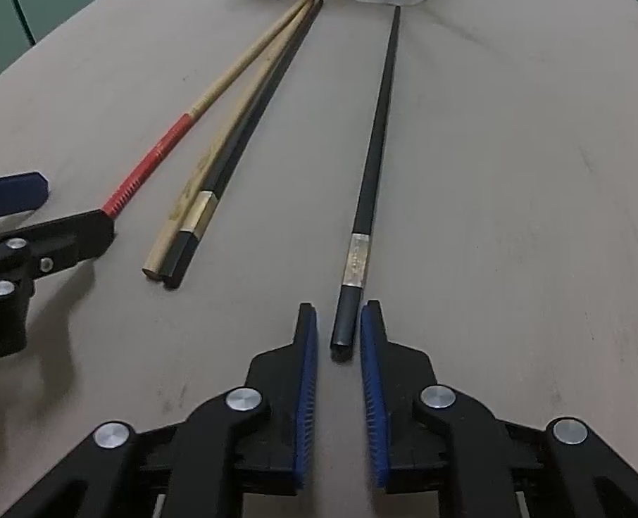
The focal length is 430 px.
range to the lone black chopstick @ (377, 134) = 18cm
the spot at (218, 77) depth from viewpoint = 23cm
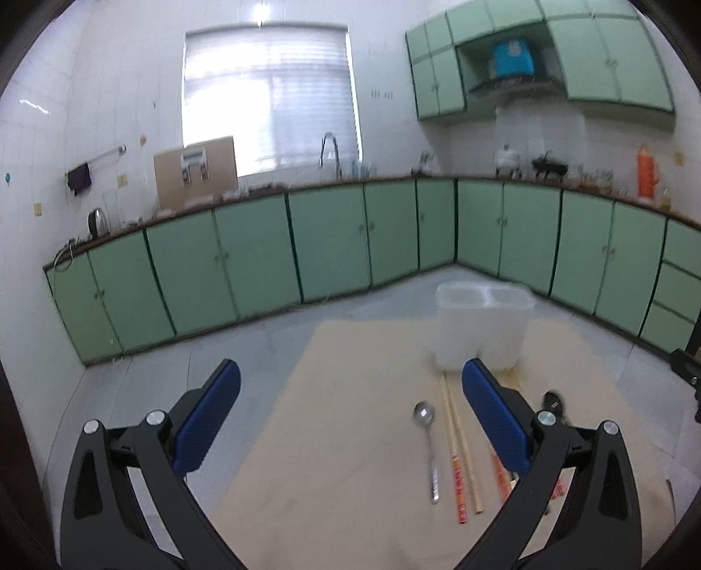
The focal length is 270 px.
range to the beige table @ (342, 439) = 31cm
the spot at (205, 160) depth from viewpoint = 138cm
